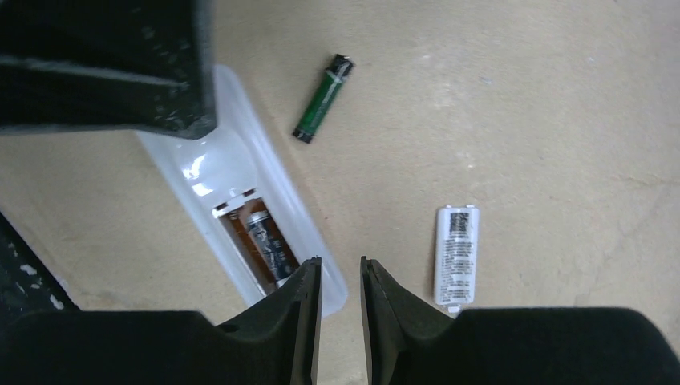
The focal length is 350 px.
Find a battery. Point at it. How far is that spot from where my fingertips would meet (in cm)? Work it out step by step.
Where the fingertips would meet: pixel (341, 259), depth ≈ 14.8 cm
Battery: pixel (338, 71), depth ≈ 15.6 cm
Forward = object depth − fingertip depth = 15.6 − 14.8 = 0.8 cm
Right of the fingertips ≈ -0.2 cm
Down from the fingertips ≈ -8.2 cm
Straight-line distance = √(forward² + right² + down²) = √(0.8² + (-0.2)² + (-8.2)²) = 8.2 cm
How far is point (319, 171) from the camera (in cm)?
17.6
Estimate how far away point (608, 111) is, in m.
0.19
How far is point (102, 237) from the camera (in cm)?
16.9
